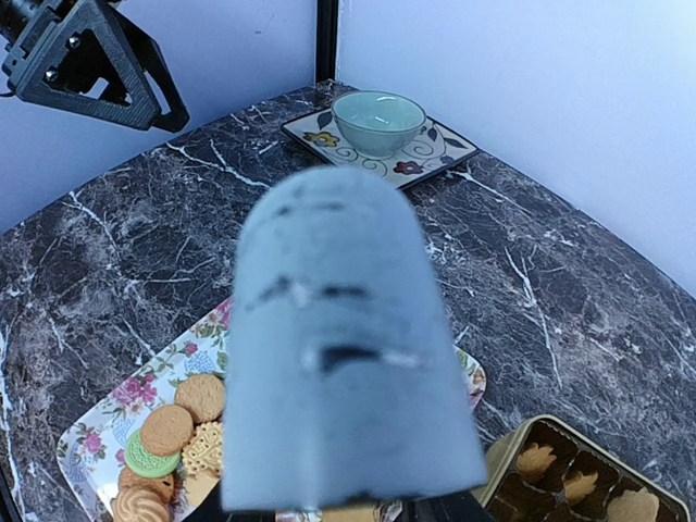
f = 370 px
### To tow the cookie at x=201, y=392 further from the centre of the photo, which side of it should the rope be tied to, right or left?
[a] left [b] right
a

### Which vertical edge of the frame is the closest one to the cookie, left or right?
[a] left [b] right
a

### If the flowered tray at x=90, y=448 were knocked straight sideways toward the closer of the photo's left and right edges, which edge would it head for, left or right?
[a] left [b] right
a

